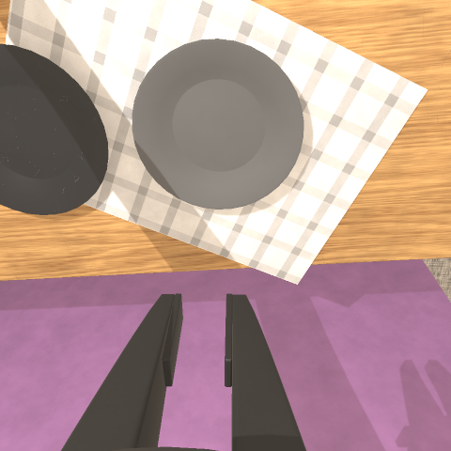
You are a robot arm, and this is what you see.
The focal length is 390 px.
How far is the plate near (19, 129) displaced sideways from the gripper fingers? Tell me briefly.
Best guess: 219 mm to the left.
How far is the point at (270, 138) displaced sideways from the gripper fingers? Tell me briefly.
Best guess: 50 mm to the right.
How far is the point at (378, 183) displaced sideways from the gripper fingers? Tell me briefly.
Best guess: 175 mm to the right.
State the distance between the gripper fingertips and the plate near (217, 124). Tell me briefly.
Something like 292 mm.
What distance is the point at (216, 172) from the robot's fingertips? Tell me briefly.
It's 299 mm.
Along the tool's pointing axis, how far past the tip is the plate near (19, 129)? Tell me briefly.
300 mm ahead.
